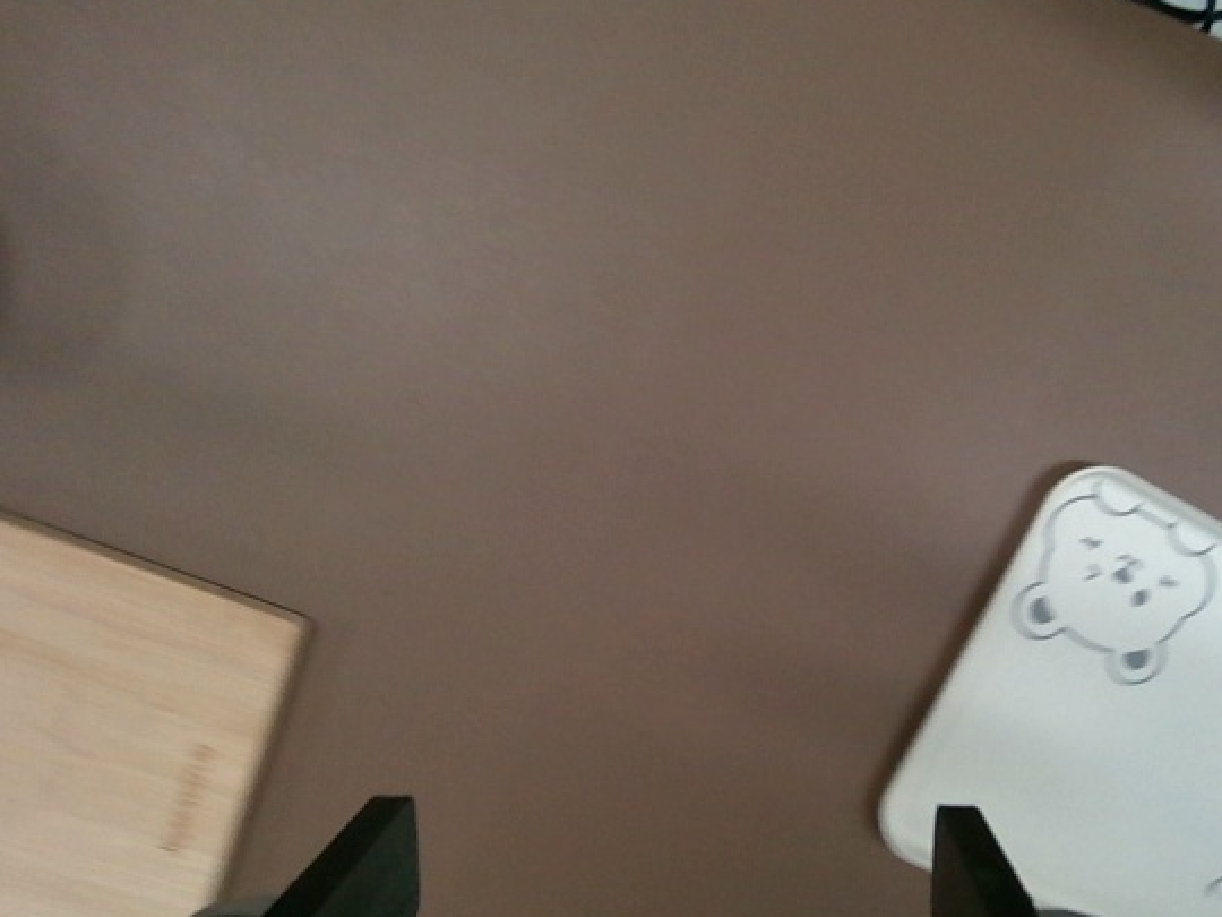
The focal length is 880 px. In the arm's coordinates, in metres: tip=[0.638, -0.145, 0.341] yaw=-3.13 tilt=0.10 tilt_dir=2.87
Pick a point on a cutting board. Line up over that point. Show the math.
Cutting board: at (143, 675)
Where the gripper would land: (658, 561)
Offset right in the picture ≈ -0.283 m
Offset up in the picture ≈ -0.052 m
Picture right, in the arm's axes = (cos(yaw), sin(yaw)) = (cos(-3.13), sin(-3.13)) = (-1.000, -0.012)
Picture up, in the arm's axes = (-sin(yaw), cos(yaw)) = (0.012, -1.000)
Move = offset right × picture right + offset up × picture up = -0.283 × (-1.000, -0.012) + (-0.052) × (0.012, -1.000) = (0.282, 0.055) m
New position = tip + move = (0.638, -0.145) + (0.282, 0.055) = (0.920, -0.090) m
Length of the move = √(0.282² + 0.055²) = 0.287 m
Already lined up (within 0.02 m)? 0.287 ≥ 0.02, so no
